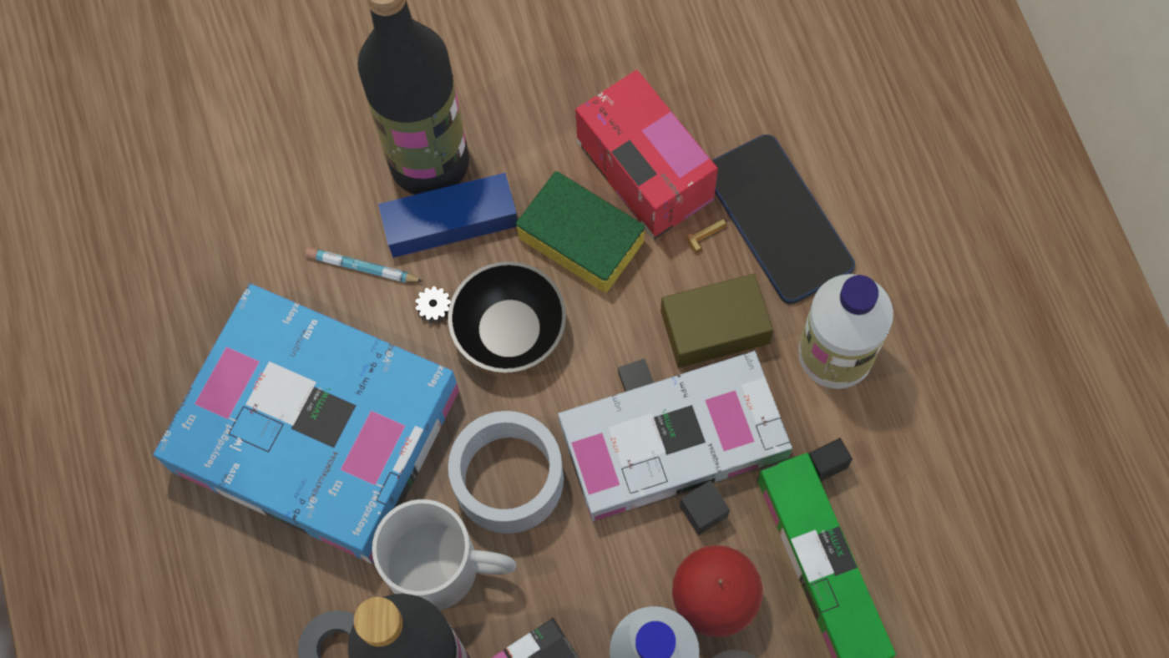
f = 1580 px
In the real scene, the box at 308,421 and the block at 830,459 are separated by 0.4m, point to point.
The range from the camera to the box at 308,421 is 1.3m.
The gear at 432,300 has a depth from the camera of 1.4m.
